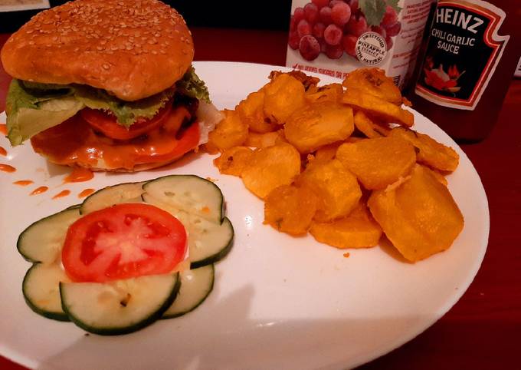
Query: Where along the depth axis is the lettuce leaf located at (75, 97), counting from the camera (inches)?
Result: It's 14.6 in away.
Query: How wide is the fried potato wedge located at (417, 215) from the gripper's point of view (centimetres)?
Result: My estimate is 4.7 cm.
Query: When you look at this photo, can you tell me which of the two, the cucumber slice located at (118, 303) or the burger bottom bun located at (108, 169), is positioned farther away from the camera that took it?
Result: It would be the burger bottom bun.
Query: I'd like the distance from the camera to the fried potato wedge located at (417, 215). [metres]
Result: 0.317 m from the camera.
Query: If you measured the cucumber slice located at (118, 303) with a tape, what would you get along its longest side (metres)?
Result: Somewhere around 0.052 m.
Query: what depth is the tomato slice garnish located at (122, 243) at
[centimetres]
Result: Close to 31.2 cm.
